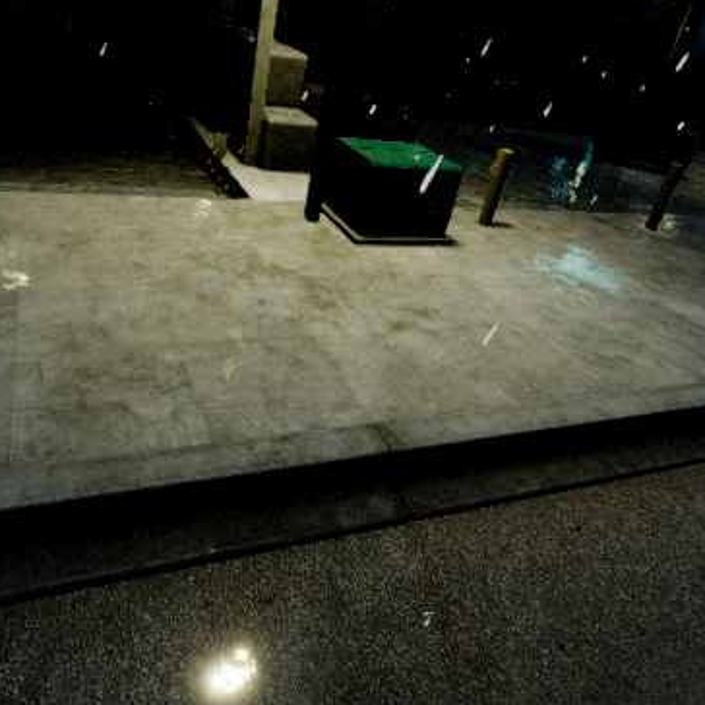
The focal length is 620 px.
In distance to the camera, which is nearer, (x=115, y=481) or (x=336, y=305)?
(x=115, y=481)

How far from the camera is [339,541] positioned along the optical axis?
4.17 meters

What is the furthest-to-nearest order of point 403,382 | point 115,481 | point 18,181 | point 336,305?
1. point 18,181
2. point 336,305
3. point 403,382
4. point 115,481

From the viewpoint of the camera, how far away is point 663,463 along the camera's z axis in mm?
5529

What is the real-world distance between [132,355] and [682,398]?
16.6 feet

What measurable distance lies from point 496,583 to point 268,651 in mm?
1537

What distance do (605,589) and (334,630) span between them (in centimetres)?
187

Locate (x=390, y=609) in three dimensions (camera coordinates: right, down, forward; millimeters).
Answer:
(205, 1482, 3826)

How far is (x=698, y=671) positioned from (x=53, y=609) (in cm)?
367

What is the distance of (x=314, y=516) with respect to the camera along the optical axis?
4.21 m

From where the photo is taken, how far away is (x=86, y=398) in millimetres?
4412

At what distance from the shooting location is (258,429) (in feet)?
14.8

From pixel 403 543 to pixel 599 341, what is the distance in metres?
3.77

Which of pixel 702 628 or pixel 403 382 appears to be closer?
pixel 702 628

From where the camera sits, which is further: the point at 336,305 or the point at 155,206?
the point at 155,206

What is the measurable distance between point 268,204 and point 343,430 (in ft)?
16.5

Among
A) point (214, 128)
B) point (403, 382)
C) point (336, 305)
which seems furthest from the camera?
point (214, 128)

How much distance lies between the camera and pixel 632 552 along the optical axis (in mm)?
4648

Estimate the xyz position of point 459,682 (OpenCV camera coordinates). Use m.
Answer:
(0.56, 1.74, 3.54)

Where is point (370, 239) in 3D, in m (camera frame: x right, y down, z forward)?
(0.22, -1.51, 8.02)

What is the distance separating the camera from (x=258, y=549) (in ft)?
12.9

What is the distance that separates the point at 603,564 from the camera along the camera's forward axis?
177 inches

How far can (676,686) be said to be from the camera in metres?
3.82
